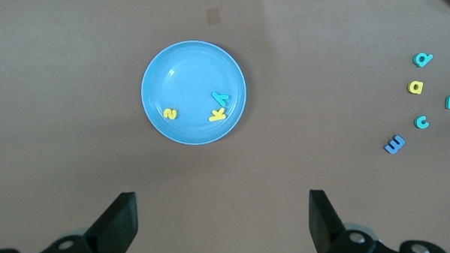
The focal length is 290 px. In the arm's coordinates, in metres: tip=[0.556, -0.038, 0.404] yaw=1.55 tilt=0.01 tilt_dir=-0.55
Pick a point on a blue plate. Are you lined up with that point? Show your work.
Blue plate: pixel (192, 79)
Going straight down, the gripper lands at: (239, 98)
Gap right in the image ≈ -0.090 m
Gap up in the image ≈ 0.037 m
Image right, in the arm's axes = (cos(yaw), sin(yaw)) = (cos(1.55), sin(1.55)) = (0.021, 1.000)
Image up, in the arm's axes = (-sin(yaw), cos(yaw)) = (-1.000, 0.021)
Move = gap right × image right + gap up × image up = -0.090 × (0.021, 1.000) + 0.037 × (-1.000, 0.021) = (-0.039, -0.089) m
Goal = tip + move = (0.556, -0.038) + (-0.039, -0.089) = (0.517, -0.127) m
Length of the move = √((-0.039)² + (-0.089)²) = 0.097 m
Lined up (within 0.02 m)? 0.097 ≥ 0.02, so no
